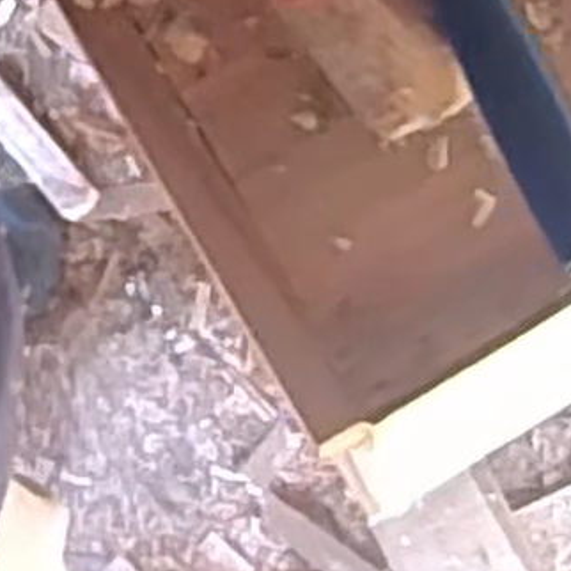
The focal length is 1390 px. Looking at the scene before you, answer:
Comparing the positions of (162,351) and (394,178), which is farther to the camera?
(162,351)

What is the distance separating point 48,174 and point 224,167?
0.973m

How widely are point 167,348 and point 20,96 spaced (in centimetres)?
29.4

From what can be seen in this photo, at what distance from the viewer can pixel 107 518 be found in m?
1.339

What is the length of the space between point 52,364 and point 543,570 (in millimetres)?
499

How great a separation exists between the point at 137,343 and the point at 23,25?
346mm

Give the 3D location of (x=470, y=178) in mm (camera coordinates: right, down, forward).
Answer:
(58, -34, 435)

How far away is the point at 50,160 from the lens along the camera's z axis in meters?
1.389

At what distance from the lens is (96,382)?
1.368m

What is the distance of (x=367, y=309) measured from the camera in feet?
1.414

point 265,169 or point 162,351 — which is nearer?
point 265,169

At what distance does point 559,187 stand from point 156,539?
3.267 ft

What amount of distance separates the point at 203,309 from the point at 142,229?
10.0 centimetres

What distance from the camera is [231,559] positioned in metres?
1.314

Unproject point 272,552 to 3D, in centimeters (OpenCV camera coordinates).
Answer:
(-1.1, 24.2, 130.9)

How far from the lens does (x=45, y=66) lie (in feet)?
4.644

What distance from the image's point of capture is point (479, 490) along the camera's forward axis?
1.228 m

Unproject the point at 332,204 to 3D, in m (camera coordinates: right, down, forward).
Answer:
(0.015, -0.025, 0.438)

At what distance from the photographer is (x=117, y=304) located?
1378 millimetres

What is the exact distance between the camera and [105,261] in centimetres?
138.5
